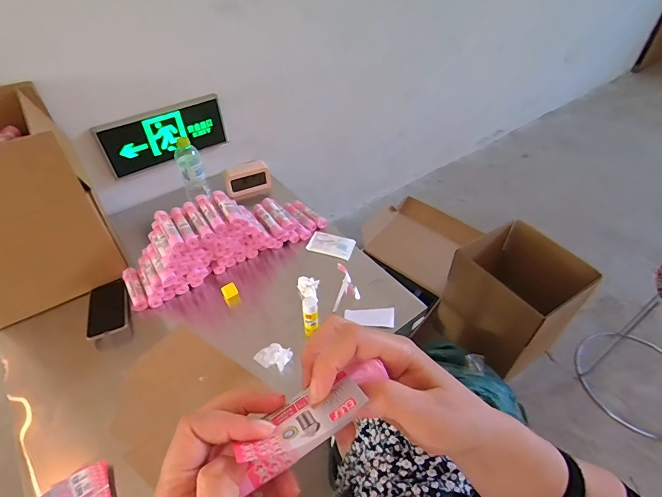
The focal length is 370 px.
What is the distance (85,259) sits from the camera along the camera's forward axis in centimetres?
84.6

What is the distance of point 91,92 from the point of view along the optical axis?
4.412 feet

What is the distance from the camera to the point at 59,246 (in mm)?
799

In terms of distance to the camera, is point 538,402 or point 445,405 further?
point 538,402

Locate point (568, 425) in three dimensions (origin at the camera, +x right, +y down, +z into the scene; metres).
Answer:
(0.753, 0.561, 1.189)

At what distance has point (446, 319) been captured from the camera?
1.38 metres

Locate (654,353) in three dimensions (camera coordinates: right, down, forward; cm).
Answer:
(120.8, 39.2, 139.7)

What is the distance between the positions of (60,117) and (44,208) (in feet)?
2.65

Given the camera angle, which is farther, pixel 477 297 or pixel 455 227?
pixel 455 227

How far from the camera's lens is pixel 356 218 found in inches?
85.25

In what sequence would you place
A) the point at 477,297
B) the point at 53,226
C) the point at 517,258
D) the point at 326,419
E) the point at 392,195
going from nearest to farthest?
the point at 326,419 → the point at 53,226 → the point at 477,297 → the point at 517,258 → the point at 392,195

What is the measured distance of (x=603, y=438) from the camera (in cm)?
115.9

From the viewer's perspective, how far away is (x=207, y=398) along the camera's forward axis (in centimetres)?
73.6

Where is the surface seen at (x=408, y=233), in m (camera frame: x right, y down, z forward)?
(0.348, -0.069, 1.675)

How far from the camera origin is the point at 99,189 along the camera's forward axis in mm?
1056

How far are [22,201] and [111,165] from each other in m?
0.36

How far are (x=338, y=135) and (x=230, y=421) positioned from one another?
1885 mm

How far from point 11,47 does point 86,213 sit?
813 mm

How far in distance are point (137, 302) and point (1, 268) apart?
257mm

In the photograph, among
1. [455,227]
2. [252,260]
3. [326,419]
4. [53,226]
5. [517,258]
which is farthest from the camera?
[455,227]

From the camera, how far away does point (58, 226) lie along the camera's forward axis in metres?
0.77

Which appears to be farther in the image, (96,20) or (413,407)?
(96,20)

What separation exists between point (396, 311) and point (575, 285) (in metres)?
0.73
